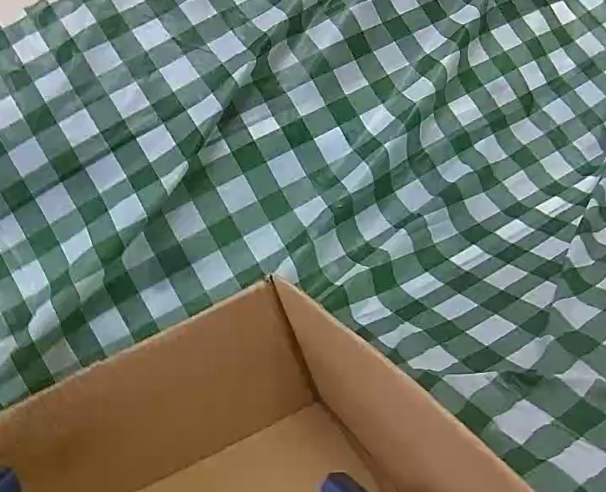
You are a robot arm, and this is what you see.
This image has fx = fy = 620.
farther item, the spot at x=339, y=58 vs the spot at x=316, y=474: spot at x=339, y=58
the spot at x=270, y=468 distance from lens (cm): 39.2
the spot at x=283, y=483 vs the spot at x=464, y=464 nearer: spot at x=464, y=464
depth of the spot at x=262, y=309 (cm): 41.6
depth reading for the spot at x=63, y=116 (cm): 61.0
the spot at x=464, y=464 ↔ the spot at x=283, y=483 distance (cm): 19.3
